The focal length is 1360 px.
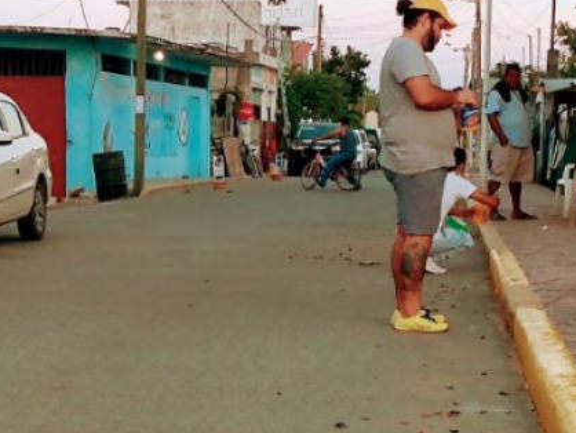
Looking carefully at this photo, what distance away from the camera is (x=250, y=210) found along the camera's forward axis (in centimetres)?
2187

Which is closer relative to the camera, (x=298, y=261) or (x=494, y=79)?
(x=298, y=261)

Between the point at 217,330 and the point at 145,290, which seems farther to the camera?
the point at 145,290

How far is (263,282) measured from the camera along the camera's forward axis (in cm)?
1102

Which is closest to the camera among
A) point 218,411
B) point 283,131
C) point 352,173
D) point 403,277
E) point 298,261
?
point 218,411

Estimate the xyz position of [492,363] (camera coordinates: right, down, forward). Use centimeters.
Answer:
(111, 80, 733)

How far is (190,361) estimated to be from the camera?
7243 millimetres

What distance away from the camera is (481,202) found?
8.97m

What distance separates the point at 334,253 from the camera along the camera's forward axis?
1381 cm

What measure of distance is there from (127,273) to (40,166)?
13.9 feet

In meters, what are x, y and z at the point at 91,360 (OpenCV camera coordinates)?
(-1.04, 0.76, 7.28)

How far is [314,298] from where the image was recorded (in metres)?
9.93

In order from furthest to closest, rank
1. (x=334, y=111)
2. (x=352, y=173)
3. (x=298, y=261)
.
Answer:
(x=334, y=111)
(x=352, y=173)
(x=298, y=261)

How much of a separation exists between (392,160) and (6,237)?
872 cm

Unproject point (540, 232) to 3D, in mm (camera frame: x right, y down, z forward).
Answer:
(2692, 167, 14362)

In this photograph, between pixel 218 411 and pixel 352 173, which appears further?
pixel 352 173

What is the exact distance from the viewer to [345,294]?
1020cm

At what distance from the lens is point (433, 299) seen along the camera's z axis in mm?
9995

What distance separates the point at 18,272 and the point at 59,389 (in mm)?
5225

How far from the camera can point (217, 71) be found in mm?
57347

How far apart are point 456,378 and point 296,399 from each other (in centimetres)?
98

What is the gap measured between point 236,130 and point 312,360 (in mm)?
46340

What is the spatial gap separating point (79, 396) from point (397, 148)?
8.18 ft
